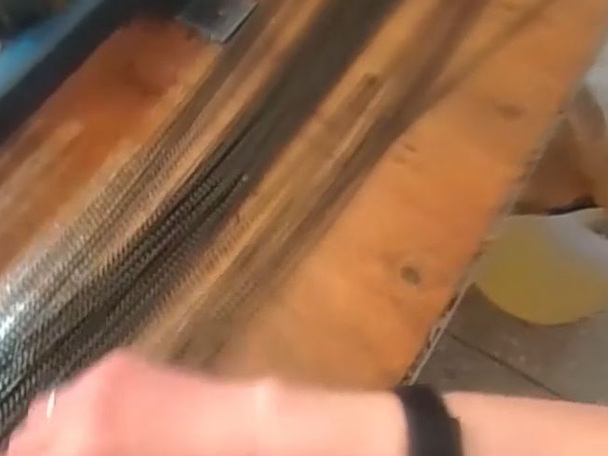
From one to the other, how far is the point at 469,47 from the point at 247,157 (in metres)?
0.198

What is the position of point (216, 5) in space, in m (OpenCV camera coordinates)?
(-0.071, -0.179, 0.529)

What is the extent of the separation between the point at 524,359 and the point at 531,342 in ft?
0.104

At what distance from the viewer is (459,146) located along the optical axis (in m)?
0.491

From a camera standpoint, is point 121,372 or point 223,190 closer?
point 121,372

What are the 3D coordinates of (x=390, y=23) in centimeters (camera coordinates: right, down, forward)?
(6.7, -16.2, 54.1)

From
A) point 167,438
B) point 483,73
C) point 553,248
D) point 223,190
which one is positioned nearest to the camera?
point 167,438

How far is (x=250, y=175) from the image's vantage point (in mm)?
471

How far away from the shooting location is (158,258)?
434 mm

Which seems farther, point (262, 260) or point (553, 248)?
point (553, 248)

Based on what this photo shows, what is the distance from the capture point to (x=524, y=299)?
1.199 meters

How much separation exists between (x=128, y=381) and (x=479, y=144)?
30.7 cm

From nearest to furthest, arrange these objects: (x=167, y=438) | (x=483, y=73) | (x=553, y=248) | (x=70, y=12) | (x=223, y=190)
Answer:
1. (x=167, y=438)
2. (x=70, y=12)
3. (x=223, y=190)
4. (x=483, y=73)
5. (x=553, y=248)

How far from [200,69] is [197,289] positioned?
0.179 meters

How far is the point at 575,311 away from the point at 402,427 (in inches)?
37.70

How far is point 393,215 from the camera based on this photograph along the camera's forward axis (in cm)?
45.8

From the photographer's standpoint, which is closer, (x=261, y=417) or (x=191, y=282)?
(x=261, y=417)

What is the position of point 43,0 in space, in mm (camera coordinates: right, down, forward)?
(-162, -142, 396)

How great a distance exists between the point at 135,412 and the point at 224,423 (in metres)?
0.043

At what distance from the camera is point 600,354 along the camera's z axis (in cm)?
117.7

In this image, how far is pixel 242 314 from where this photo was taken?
1.388 ft

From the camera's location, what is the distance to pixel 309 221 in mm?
457

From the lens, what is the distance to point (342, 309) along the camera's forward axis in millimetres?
431
